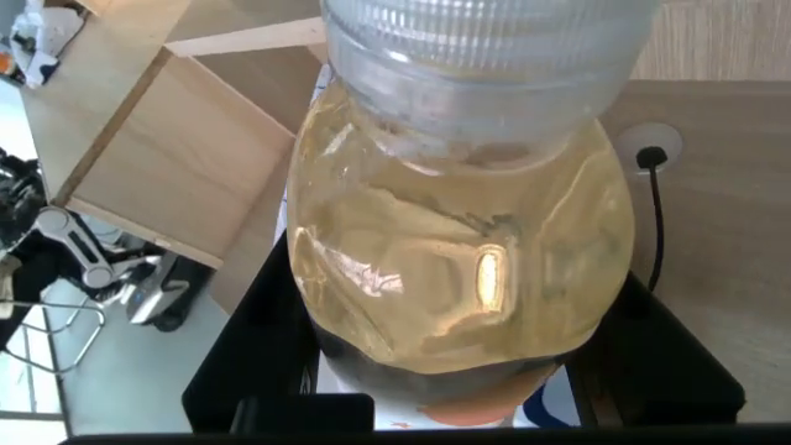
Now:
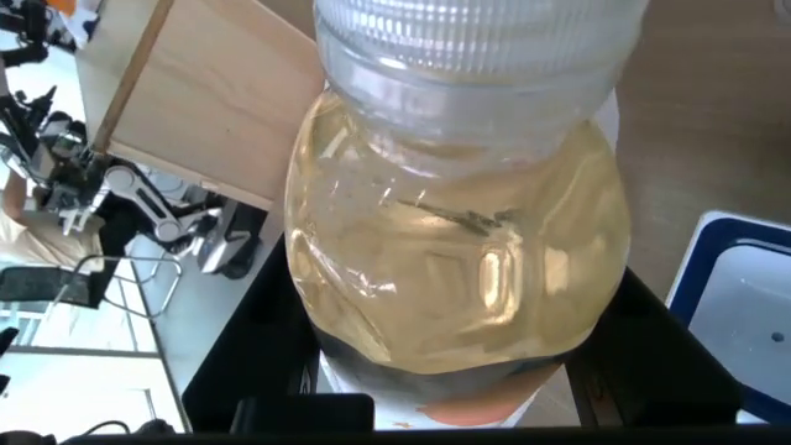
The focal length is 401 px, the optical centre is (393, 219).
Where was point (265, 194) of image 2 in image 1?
[214, 252]
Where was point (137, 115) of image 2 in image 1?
[102, 175]
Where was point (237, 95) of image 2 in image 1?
[201, 163]
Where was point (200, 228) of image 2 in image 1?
[134, 275]
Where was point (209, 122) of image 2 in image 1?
[170, 185]
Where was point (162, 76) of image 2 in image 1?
[132, 141]
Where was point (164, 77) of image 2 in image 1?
[134, 143]
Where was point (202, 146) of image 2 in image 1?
[160, 206]
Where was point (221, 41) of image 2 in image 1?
[192, 115]
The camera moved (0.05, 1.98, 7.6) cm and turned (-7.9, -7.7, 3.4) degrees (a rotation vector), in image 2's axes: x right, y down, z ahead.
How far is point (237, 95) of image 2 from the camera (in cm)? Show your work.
Same point in image 1: (201, 163)
Lens distortion: small
Without the rotation = (201, 163) rotated by (7.9, 7.7, -3.4) degrees = (255, 120)
Shift in y = 120 − 95 = 25 px
Pixels from centre = 120 − 219 = -99 px
Depth = (focal length × move down − pixels from centre × move ahead) / shift = (401 × 1.98 − (-99) × 7.6) / 25 = (793.98 − (-752.4)) / 25 = 1546.38 / 25 = 61.9 cm
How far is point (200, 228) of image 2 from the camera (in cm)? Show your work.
Same point in image 1: (134, 275)
Lens distortion: small
Without the rotation = (134, 275) rotated by (7.9, 7.7, -3.4) degrees = (209, 230)
Shift in x = 209 − 200 = 9 px, too small to triangulate
Depth ≈ 132.3 cm
